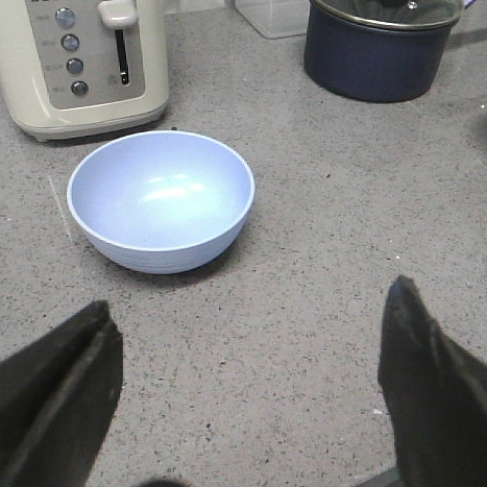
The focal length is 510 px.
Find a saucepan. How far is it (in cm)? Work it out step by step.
Pixel: (373, 51)
Endpoints: (305, 51), (443, 51)
Span in the image = 443 − 305 = 138 px
True span ≈ 15.2 cm
Depth = focal length × true span ÷ span in the image = 510 × 15.2 ÷ 138 = 56.2 cm
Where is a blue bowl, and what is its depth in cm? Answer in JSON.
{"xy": [161, 200], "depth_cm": 42.6}
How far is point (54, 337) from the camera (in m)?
0.091
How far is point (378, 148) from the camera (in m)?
0.518
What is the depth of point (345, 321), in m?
0.366
